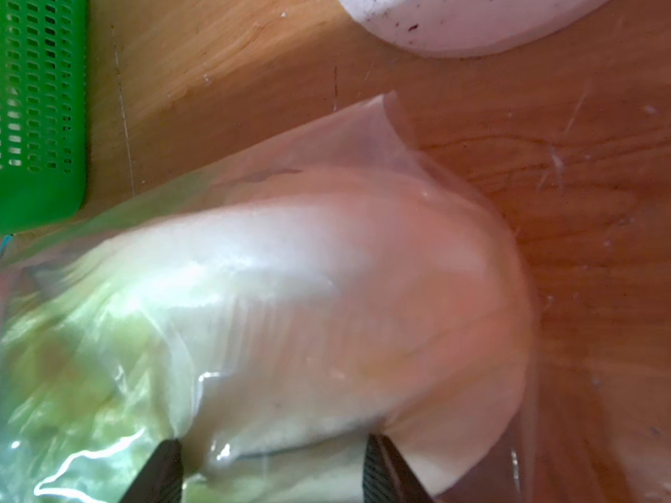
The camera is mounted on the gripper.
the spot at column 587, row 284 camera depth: 12.5 centimeters
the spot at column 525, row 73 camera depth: 12.9 centimeters
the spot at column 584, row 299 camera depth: 12.5 centimeters
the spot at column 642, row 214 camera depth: 11.7 centimeters
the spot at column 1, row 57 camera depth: 23.2 centimeters
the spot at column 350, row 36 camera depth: 16.1 centimeters
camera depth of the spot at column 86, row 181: 30.5 centimeters
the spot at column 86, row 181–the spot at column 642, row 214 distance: 33.7 centimeters
